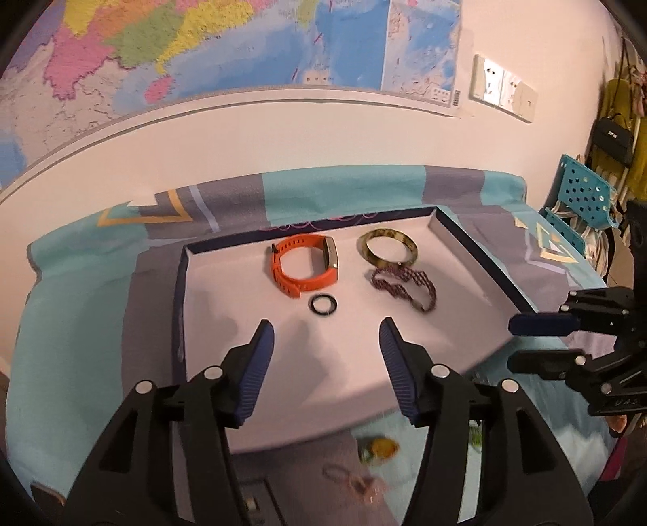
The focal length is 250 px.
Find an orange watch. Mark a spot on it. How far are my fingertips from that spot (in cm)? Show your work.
Where the fingertips would meet: at (325, 325), depth ≈ 13.1 cm
Orange watch: at (293, 287), depth ≈ 20.2 cm
Ahead = object depth - fingertip depth = 20.2 - 13.1 = 7.1 cm
Right of the fingertips ≈ -2.6 cm
Down from the fingertips ≈ -1.3 cm
Total distance = √(ahead² + right² + down²) = √(7.1² + (-2.6)² + (-1.3)²) = 7.7 cm
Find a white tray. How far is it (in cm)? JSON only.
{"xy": [326, 380], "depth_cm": 16.0}
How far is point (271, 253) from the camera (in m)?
0.226
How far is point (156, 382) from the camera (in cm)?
13.9
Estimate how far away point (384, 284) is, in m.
0.228
